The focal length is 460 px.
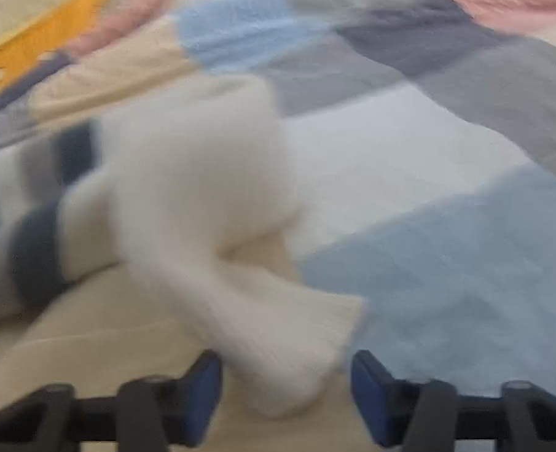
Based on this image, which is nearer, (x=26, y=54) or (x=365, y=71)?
(x=365, y=71)

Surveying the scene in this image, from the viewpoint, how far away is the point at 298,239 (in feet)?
0.824

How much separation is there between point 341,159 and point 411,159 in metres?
0.050

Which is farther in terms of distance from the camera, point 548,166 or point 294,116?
point 294,116

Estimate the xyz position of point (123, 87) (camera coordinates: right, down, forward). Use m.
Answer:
(-0.213, -0.194, 0.586)

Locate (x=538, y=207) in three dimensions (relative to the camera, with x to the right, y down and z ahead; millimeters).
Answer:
(141, -11, 217)

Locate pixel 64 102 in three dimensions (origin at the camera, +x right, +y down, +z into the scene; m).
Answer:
(-0.310, -0.183, 0.593)

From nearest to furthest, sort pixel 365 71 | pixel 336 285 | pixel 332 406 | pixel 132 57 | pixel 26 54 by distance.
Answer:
pixel 332 406
pixel 336 285
pixel 365 71
pixel 132 57
pixel 26 54

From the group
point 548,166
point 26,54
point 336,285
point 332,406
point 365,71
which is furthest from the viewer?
point 26,54

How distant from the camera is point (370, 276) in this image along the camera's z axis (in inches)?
8.33

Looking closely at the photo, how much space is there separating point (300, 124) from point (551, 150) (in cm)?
20.3

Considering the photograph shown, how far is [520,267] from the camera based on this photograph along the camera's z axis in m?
0.189

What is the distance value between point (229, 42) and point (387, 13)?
219mm

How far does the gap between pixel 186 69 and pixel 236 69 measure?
8.1cm

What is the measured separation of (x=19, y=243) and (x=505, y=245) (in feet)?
0.865

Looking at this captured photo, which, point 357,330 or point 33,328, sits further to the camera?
point 33,328

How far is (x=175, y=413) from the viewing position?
0.084 metres

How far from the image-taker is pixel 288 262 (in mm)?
236

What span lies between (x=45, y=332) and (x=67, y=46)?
670 millimetres

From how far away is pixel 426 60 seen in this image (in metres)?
0.425

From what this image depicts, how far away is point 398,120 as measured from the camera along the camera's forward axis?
0.343 m

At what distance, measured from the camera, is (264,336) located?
0.149m

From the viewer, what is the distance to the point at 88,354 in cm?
20.8
